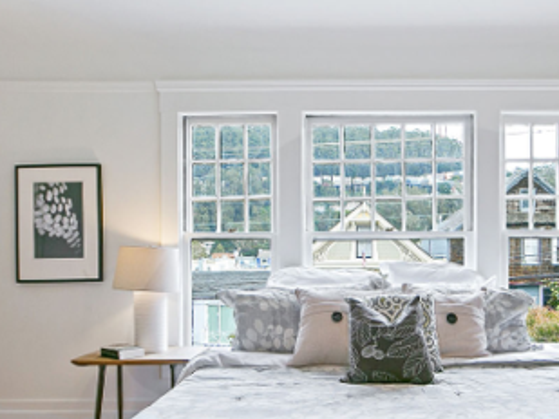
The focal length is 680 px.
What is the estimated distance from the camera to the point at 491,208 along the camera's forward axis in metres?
4.24

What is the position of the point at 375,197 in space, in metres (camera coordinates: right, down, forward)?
(0.63, -0.07, 4.39)

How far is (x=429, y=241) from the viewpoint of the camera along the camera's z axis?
14.3 ft

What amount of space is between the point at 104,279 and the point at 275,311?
1.41m

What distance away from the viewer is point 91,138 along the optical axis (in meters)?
4.59

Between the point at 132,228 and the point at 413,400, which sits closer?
the point at 413,400

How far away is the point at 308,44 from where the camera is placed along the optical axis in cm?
444

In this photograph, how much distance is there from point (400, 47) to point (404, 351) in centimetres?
227

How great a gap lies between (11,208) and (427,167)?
8.74ft

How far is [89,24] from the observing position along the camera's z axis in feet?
14.7

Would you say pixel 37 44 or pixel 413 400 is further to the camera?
pixel 37 44

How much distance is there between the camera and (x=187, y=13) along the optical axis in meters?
4.25

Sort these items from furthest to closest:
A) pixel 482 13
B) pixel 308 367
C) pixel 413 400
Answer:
1. pixel 482 13
2. pixel 308 367
3. pixel 413 400

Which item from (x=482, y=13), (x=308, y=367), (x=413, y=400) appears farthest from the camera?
(x=482, y=13)

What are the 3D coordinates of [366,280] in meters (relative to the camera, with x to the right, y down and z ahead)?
(0.51, 0.42, 3.87)

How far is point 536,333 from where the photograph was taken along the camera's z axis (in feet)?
13.7

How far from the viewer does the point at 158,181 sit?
14.8ft

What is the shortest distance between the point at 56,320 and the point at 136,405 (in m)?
0.74

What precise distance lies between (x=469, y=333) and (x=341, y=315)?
26.1 inches

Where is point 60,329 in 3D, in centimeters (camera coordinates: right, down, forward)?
(-136, 77, 449)

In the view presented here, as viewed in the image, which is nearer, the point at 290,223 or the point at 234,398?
the point at 234,398

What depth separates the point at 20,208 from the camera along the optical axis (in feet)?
15.0

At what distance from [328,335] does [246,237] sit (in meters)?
1.39
